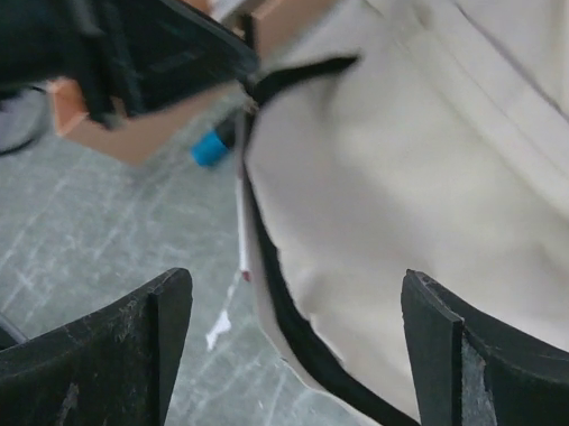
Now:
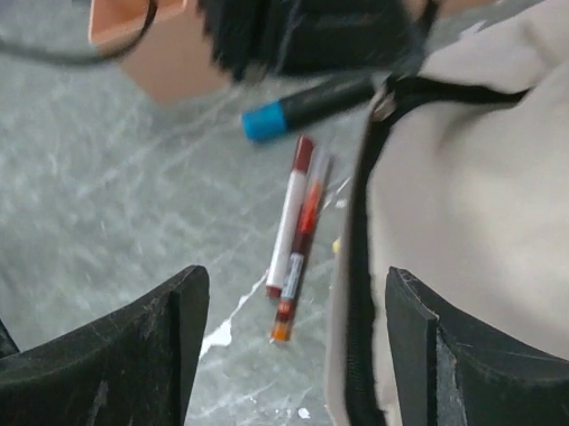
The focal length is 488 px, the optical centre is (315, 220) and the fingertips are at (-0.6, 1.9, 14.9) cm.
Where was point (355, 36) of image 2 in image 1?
[191, 66]
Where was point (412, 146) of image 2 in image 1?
[287, 124]
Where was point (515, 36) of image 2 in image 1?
[359, 8]
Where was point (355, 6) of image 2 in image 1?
[183, 46]
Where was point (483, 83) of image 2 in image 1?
[332, 55]
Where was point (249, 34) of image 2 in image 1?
[100, 95]
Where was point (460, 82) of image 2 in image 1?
[314, 61]
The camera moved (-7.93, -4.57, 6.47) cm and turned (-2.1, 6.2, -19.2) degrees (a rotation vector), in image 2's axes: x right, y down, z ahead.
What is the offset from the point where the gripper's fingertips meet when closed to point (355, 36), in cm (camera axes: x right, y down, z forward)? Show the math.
In image 1: (191, 66)
Lens distortion: small
Corrected for the turn = (191, 66) rotated by (2.1, -6.2, 19.2) degrees = (196, -1)
Shift in x = 196 - 355 = -159 px
Pixels from centre = 196 - 315 = -119 px
Depth = (focal length × move right - pixels from centre × move ahead) / shift = (488 × (-7.93) - (-119) × 6.47) / (-159) = (-3869.84 - (-769.93)) / (-159) = -3099.91 / (-159) = 19.5 cm
Right of the camera = (x - centre x) × depth / focal length = (355 - 315) × 19.5 / 488 = 1.6 cm
Down from the camera = (y - centre y) × depth / focal length = (36 - 220) × 19.5 / 488 = -7.4 cm
Offset = (right, down, depth) - fingertips = (1.6, -7.4, 19.5) - (-0.6, 1.9, 14.9) = (2.2, -9.3, 4.6) cm
Would closing now pinch that exact spot? no
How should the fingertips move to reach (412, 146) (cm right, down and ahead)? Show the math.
In image 1: (287, 124)
Lens distortion: small
Corrected for the turn = (287, 124) rotated by (2.1, -6.2, 19.2) degrees = (271, 92)
Shift in x = 271 - 412 = -141 px
Pixels from centre = 271 - 315 = -44 px
Depth = (focal length × move right - pixels from centre × move ahead) / shift = (488 × (-7.93) - (-44) × 6.47) / (-141) = (-3869.84 - (-284.68)) / (-141) = -3585.16 / (-141) = 25.4 cm
Right of the camera = (x - centre x) × depth / focal length = (412 - 315) × 25.4 / 488 = 5.0 cm
Down from the camera = (y - centre y) × depth / focal length = (146 - 220) × 25.4 / 488 = -3.9 cm
Offset = (right, down, depth) - fingertips = (5.0, -3.9, 25.4) - (-0.6, 1.9, 14.9) = (5.6, -5.8, 10.5) cm
Would closing now pinch that exact spot? no
